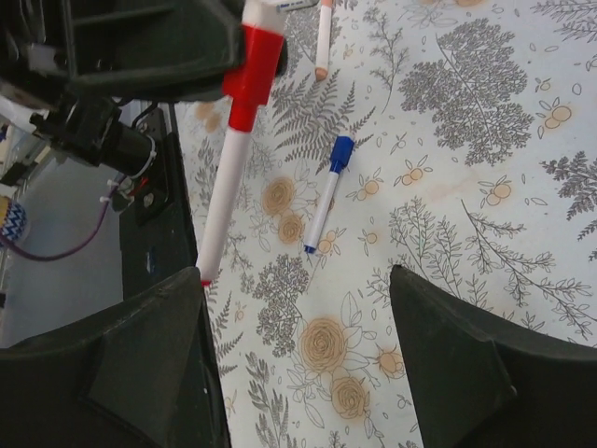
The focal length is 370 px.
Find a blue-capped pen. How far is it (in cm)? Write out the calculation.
Pixel: (345, 144)
Edge pixels: (306, 250), (347, 136)
Size in the image = √((347 - 306)² + (250 - 136)²) = 121 px
Physical size ≈ 10.3 cm
Depth = focal length × physical size / size in the image = 370 × 10.3 / 121 = 31.5 cm
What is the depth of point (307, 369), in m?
0.28
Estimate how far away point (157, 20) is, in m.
0.13
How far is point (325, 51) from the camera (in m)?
0.37
